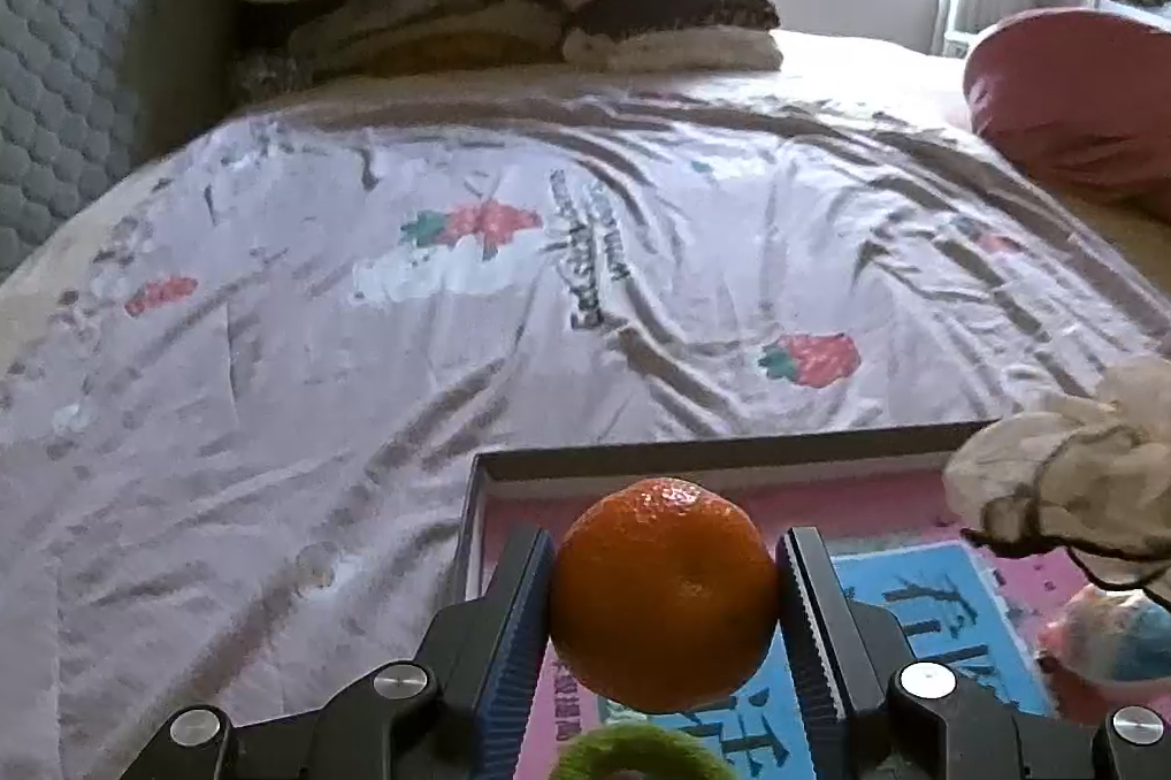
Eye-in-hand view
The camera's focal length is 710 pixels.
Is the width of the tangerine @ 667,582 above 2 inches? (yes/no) No.
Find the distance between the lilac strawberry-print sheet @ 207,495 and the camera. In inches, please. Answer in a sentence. The lilac strawberry-print sheet @ 207,495 lies at roughly 12.0 inches from the camera.
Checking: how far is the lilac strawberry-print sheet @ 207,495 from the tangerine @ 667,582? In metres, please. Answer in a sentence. From the lilac strawberry-print sheet @ 207,495 to the tangerine @ 667,582 it is 0.314 metres.
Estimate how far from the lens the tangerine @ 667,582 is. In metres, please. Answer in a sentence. The tangerine @ 667,582 appears at a camera distance of 0.104 metres.
